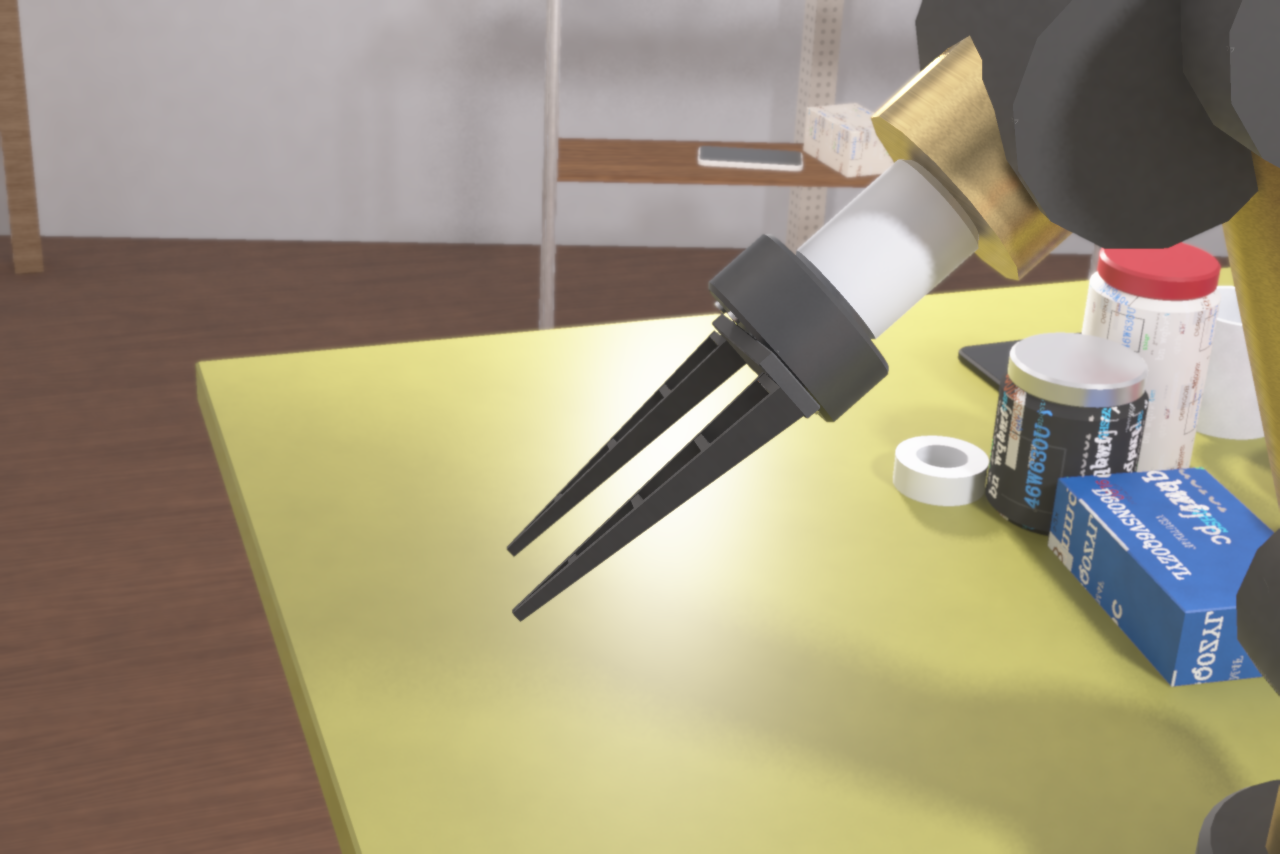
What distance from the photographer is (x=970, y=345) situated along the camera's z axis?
134.2 centimetres

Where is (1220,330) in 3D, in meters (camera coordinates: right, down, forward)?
(0.367, -0.061, 1.217)

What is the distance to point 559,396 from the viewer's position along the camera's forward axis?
4.120ft

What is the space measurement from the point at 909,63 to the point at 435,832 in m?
3.386

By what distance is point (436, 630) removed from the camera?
99.1cm

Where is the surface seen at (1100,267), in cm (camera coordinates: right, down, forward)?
(27.4, -9.5, 114.3)

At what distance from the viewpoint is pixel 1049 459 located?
3.564 ft

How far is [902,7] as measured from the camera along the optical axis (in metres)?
3.976

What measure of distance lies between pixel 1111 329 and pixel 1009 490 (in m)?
0.117

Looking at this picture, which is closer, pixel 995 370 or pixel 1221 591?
pixel 1221 591

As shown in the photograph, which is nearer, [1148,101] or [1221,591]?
[1148,101]

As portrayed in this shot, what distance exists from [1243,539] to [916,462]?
0.667 ft

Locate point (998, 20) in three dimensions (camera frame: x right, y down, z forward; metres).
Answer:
(0.116, -0.132, 0.625)

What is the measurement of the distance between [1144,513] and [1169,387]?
12.2 cm

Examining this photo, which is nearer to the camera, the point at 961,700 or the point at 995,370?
the point at 961,700

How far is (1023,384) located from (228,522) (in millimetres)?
2081

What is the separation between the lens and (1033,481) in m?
1.097

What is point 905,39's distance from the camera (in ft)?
13.142

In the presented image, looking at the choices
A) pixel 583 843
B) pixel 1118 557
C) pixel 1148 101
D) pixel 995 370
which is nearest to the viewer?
pixel 1148 101

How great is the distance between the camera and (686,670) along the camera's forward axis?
3.174 ft

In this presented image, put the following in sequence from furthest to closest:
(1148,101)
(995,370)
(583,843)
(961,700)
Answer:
(995,370), (961,700), (583,843), (1148,101)

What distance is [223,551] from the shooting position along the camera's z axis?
2896mm

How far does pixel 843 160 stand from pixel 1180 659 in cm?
179.4
